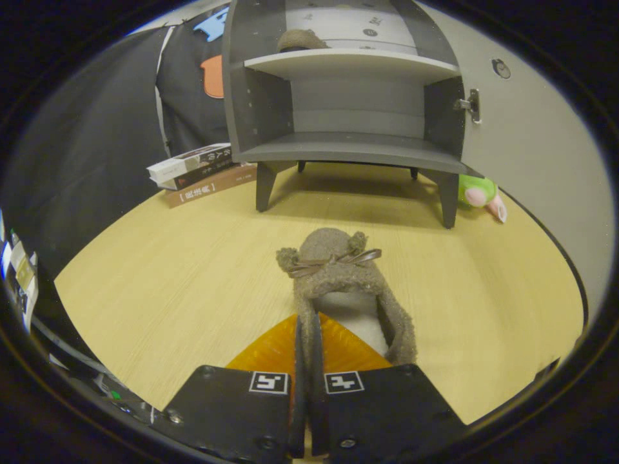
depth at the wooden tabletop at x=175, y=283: 25.7 centimeters
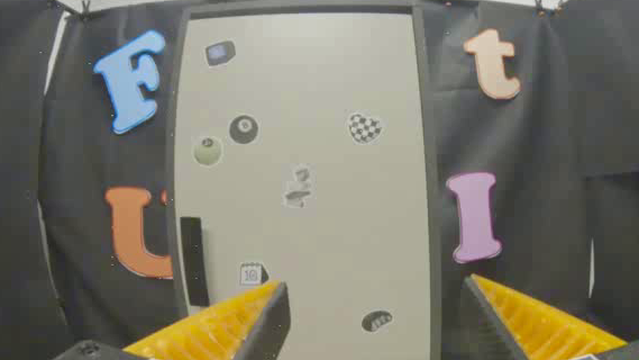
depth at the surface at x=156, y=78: 120.4 centimeters
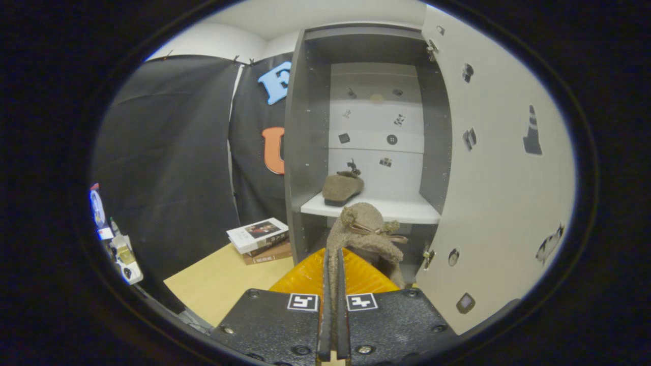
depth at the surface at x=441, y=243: 26.5 centimeters
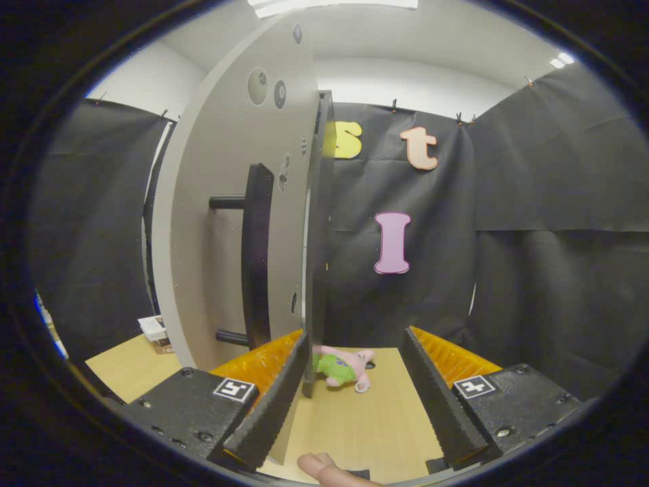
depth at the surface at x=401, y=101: 100.1 centimeters
